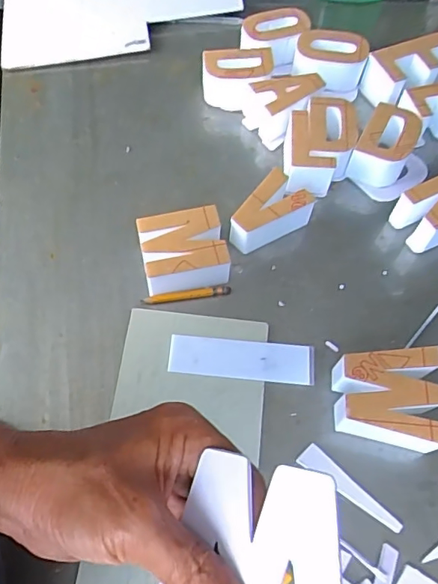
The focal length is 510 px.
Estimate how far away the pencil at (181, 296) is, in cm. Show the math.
Opposite edges: (142, 302), (231, 289)
Physical size across the line of sight ≈ 9.2 cm
Apparent size = sqrt((231 - 142)^2 + (302 - 289)^2) = 90 px
Distance = focal length * physical size / apparent size = 510 * 9.2 / 90 = 52.1 cm
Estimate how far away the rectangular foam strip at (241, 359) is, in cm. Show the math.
Opposite edges: (168, 354), (313, 366)
Physical size across the line of sight ≈ 13.9 cm
Apparent size = sqrt((313 - 168)^2 + (366 - 354)^2) = 145 px
Distance = focal length * physical size / apparent size = 510 * 13.9 / 145 = 48.9 cm
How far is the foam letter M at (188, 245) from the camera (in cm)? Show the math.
Opposite edges: (142, 258), (226, 243)
Physical size across the line of sight ≈ 8.8 cm
Apparent size = sqrt((226 - 142)^2 + (258 - 243)^2) = 85 px
Distance = focal length * physical size / apparent size = 510 * 8.8 / 85 = 52.8 cm
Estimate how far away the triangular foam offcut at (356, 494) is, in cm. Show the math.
Opposite edges: (301, 452), (403, 525)
Physical size across the line of sight ≈ 10.7 cm
Apparent size = sqrt((403 - 301)^2 + (525 - 452)^2) = 125 px
Distance = focal length * physical size / apparent size = 510 * 10.7 / 125 = 43.7 cm
